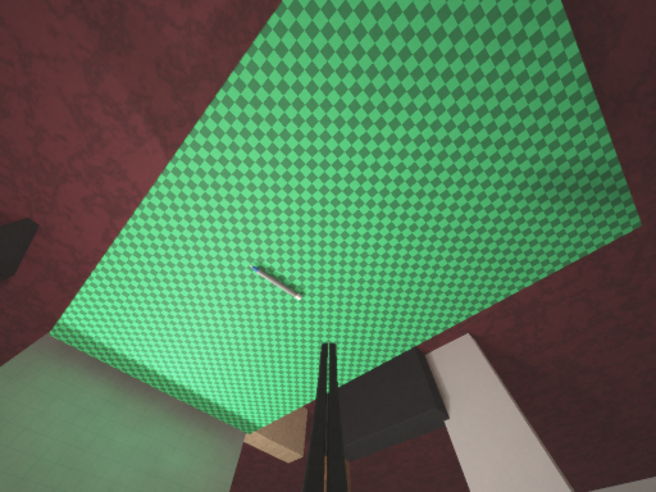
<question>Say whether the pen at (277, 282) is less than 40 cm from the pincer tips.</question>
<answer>yes</answer>
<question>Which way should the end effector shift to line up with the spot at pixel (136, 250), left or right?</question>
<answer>I'm going with left.</answer>
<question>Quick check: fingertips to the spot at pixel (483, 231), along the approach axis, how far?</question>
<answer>26.7 cm in the pointing direction.</answer>
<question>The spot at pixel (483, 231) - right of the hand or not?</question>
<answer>yes</answer>
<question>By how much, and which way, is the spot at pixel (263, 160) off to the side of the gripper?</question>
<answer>Around 9.6 cm to the left.</answer>
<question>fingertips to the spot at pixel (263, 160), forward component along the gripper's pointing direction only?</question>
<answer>I'd say 27.1 cm.</answer>
